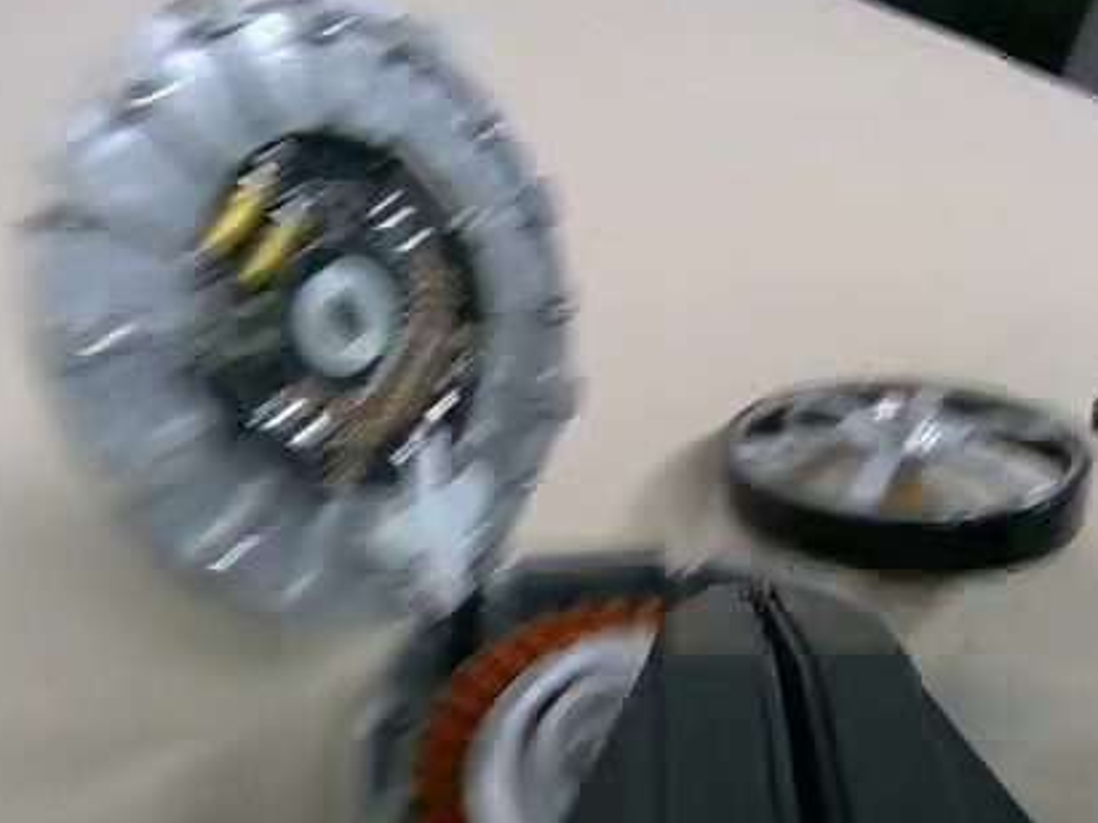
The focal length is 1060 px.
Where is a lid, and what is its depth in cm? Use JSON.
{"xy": [305, 305], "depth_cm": 15.3}
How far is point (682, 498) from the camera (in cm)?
24.8
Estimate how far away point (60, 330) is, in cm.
12.3
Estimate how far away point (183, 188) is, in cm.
13.4
